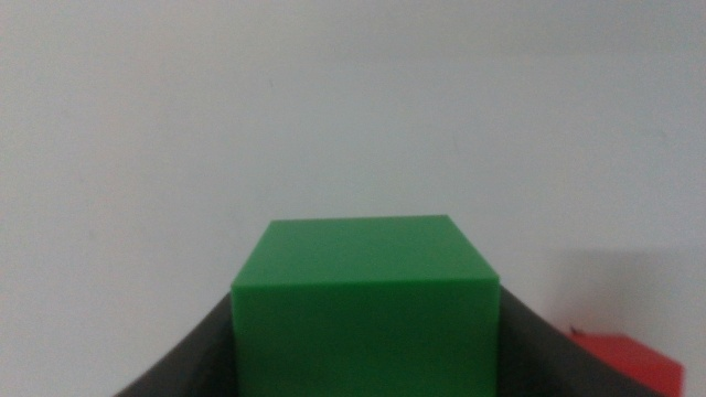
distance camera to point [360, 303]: 10 cm
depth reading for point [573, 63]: 27 cm
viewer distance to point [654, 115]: 27 cm
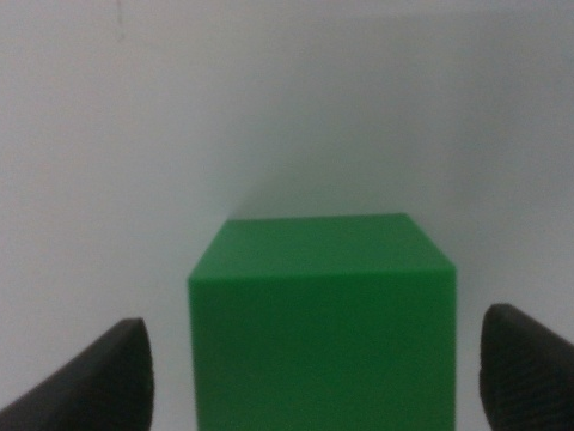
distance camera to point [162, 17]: 15 cm
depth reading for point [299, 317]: 11 cm
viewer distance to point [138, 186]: 16 cm
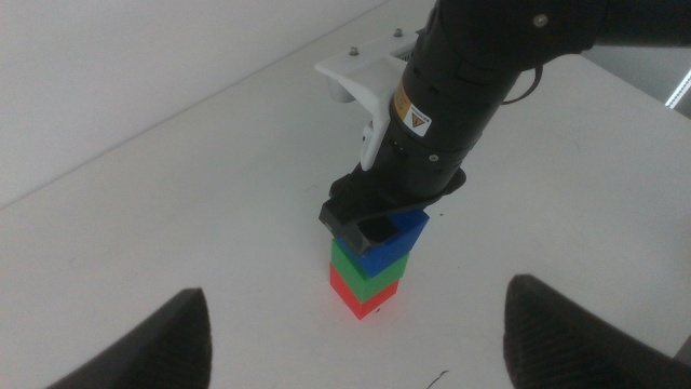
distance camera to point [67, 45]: 51 cm
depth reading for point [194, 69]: 64 cm
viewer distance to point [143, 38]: 56 cm
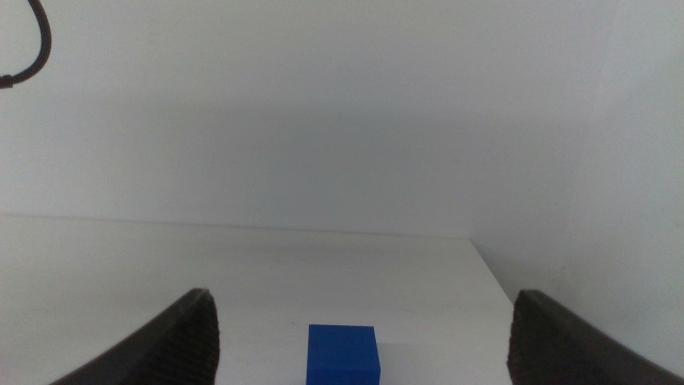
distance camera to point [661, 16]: 52 cm
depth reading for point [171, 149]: 63 cm
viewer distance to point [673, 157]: 50 cm
